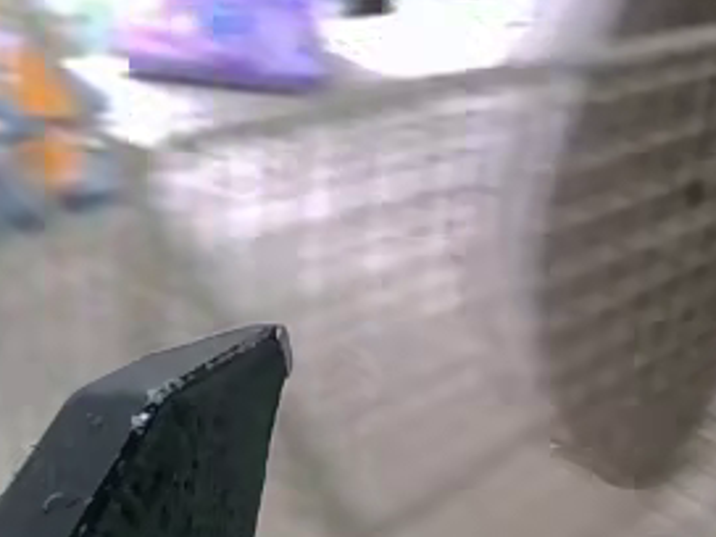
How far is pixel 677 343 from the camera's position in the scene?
269 millimetres

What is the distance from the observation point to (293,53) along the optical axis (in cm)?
50.3

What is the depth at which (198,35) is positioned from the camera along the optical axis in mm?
500

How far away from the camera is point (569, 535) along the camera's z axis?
0.314m

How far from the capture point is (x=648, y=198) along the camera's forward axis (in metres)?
0.242

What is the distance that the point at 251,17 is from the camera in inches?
19.66

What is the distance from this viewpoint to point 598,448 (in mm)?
276

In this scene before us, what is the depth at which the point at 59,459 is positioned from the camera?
0.073 m
